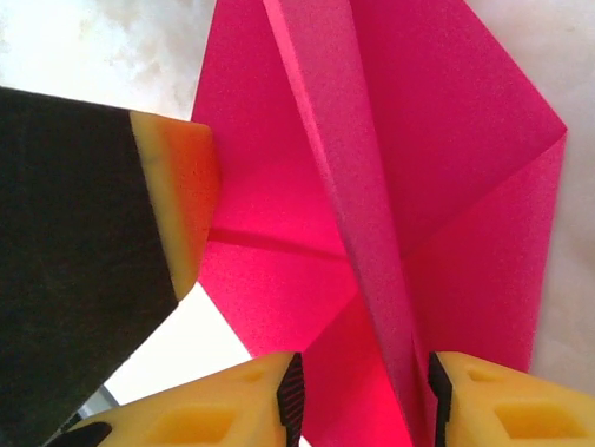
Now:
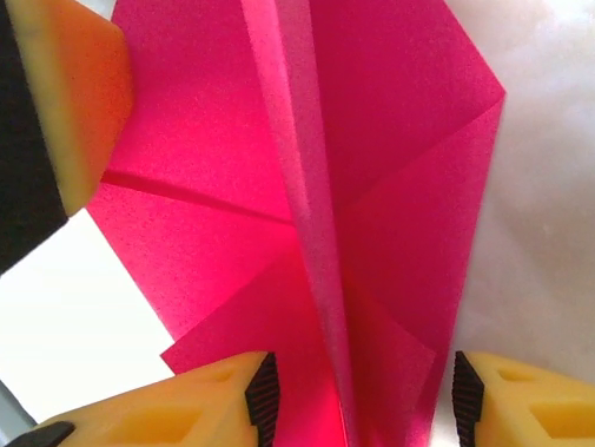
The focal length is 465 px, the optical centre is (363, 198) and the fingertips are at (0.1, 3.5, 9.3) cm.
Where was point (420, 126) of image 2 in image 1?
[487, 166]
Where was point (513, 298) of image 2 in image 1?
[592, 327]
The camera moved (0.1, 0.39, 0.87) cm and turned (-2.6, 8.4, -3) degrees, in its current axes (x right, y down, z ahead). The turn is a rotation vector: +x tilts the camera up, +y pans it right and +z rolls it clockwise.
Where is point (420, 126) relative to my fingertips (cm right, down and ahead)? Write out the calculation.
In image 1: (487, 166)
Lens distortion: small
Corrected for the turn = (487, 166) rotated by (2.6, -8.4, 3) degrees = (419, 151)
Parallax in y = 151 - 126 = 25 px
Pixels from centre = 151 - 198 = -47 px
Depth = (focal length × move down - pixels from centre × move ahead) / parallax = (465 × 0.39 - (-47) × 0.87) / 25 = (181.35 - (-40.89)) / 25 = 222.24 / 25 = 8.9 cm
Right of the camera = (x - centre x) × depth / focal length = (420 - 363) × 8.9 / 465 = 1.1 cm
Down from the camera = (y - centre y) × depth / focal length = (126 - 198) × 8.9 / 465 = -1.4 cm
From the fingertips = (right, down, depth) - fingertips = (1.1, -1.4, 8.9) - (0.1, 3.5, 9.3) = (1.0, -4.9, -0.4) cm
If I closed now, would that point be between the fingertips? no
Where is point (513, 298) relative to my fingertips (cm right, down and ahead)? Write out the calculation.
In image 1: (592, 327)
Lens distortion: small
Corrected for the turn = (592, 327) rotated by (2.6, -8.4, 3) degrees = (505, 307)
Parallax in y = 307 - 298 = 9 px, too small to triangulate
Estimated depth ≈ 9.2 cm
Right of the camera = (x - centre x) × depth / focal length = (513 - 363) × 9.2 / 465 = 3.0 cm
Down from the camera = (y - centre y) × depth / focal length = (298 - 198) × 9.2 / 465 = 2.0 cm
From the fingertips = (right, down, depth) - fingertips = (3.0, 2.0, 9.2) - (0.1, 3.5, 9.3) = (2.9, -1.5, -0.1) cm
If I closed now, would that point be between the fingertips? maybe
